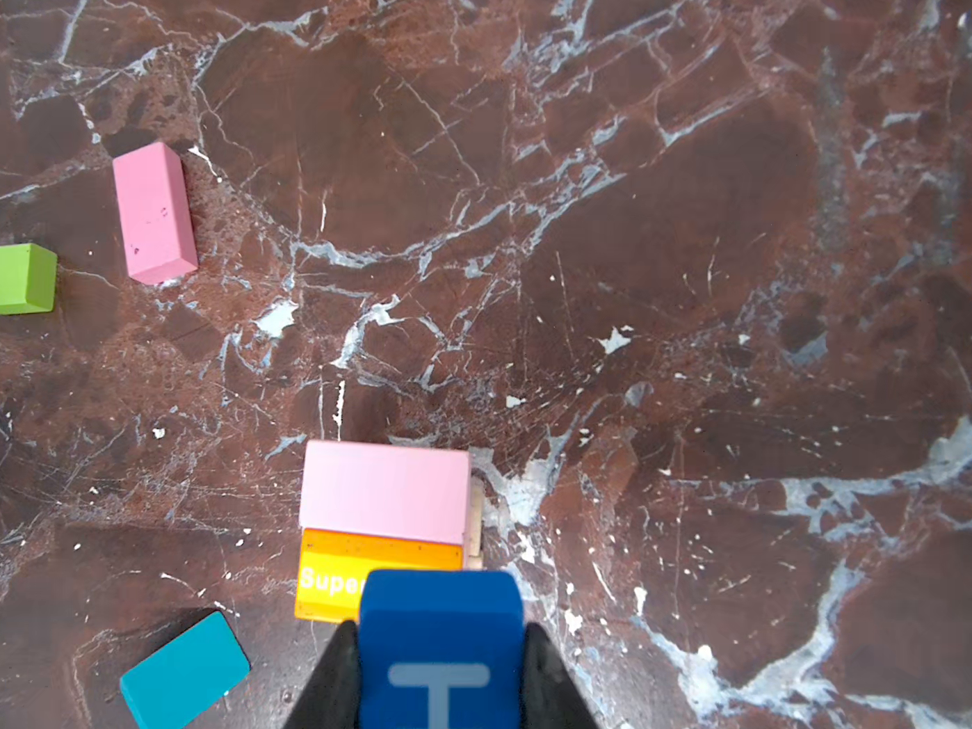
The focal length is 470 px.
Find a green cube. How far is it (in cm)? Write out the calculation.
Position in the image: (14, 280)
Endpoints: (13, 314), (19, 244)
Apparent size = sqrt((19 - 13)^2 + (314 - 244)^2) = 70 px
Physical size ≈ 3.4 cm
Distance = focal length * physical size / apparent size = 470 * 3.4 / 70 = 22.8 cm
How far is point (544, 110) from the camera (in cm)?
22.4
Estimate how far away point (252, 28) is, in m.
0.254
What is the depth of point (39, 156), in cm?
26.4
